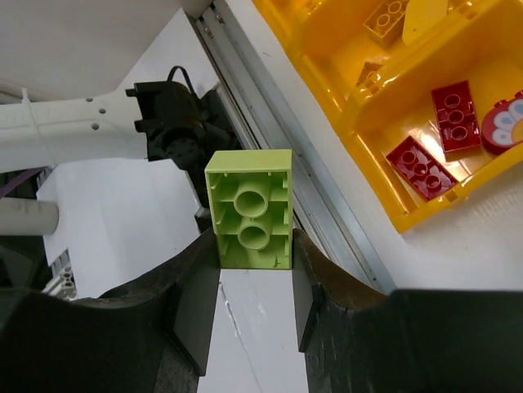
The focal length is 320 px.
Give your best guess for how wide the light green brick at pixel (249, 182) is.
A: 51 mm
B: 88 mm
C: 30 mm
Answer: C
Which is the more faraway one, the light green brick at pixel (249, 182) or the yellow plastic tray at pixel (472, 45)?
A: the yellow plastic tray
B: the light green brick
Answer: A
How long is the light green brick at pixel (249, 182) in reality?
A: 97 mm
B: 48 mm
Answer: B
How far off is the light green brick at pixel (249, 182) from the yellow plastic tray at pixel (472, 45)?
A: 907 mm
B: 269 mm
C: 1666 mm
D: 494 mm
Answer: B
